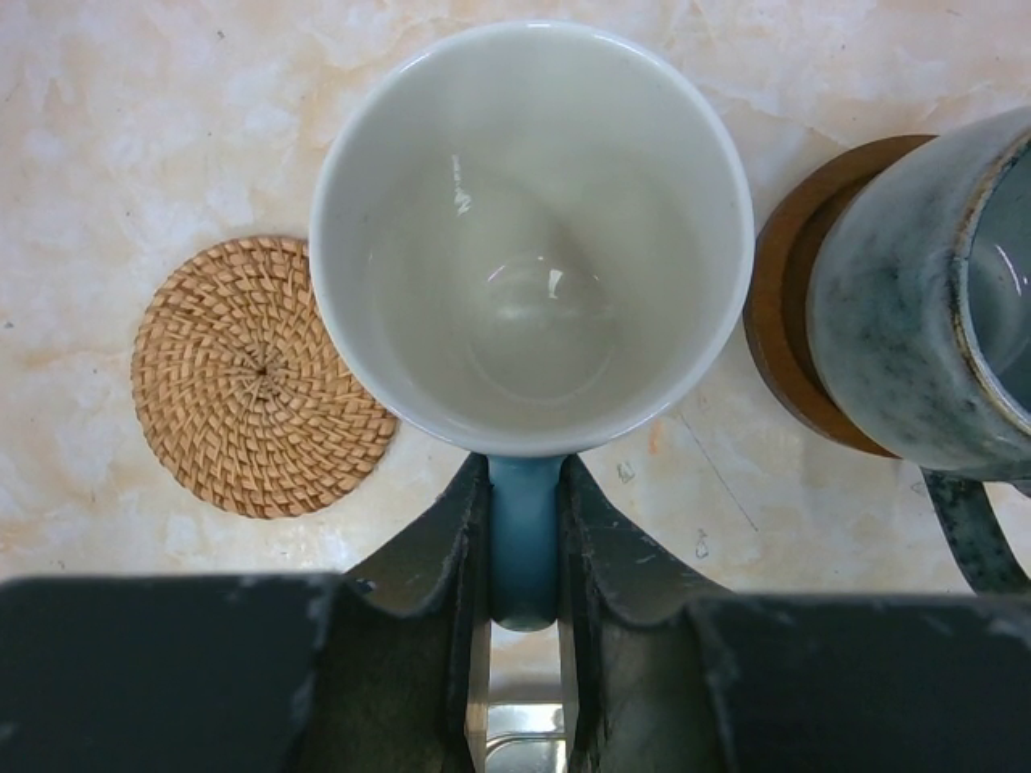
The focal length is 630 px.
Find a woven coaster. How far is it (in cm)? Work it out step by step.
Position in the image: (252, 409)
Edge pixels: (186, 263), (312, 510)
Size in the image = √((312 - 186)² + (510 - 263)²) = 277 px
True size ≈ 10.6 cm
Depth = focal length × true size / size in the image = 630 × 10.6 / 277 = 24.1 cm
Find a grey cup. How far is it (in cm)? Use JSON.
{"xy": [919, 290], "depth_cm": 13.6}
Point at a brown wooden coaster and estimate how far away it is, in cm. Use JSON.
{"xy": [793, 234], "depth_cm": 21.3}
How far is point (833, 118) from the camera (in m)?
0.221
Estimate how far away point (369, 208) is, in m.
0.117
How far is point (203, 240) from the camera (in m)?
0.242
